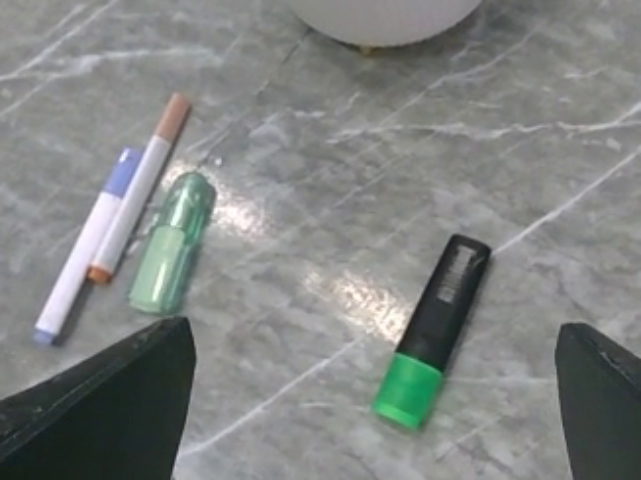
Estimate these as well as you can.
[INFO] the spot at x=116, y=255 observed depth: 18.0 in
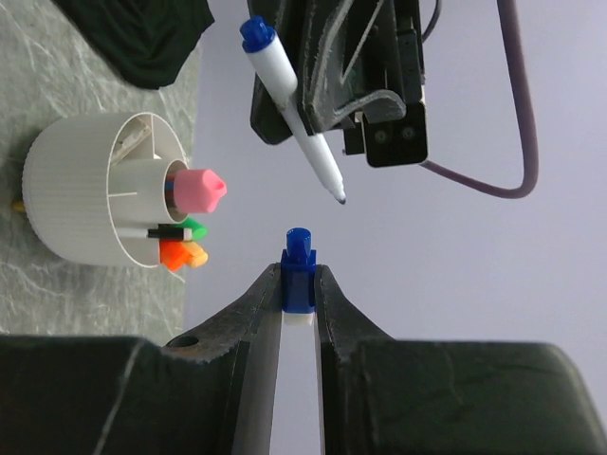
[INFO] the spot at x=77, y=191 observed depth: 11.6 in
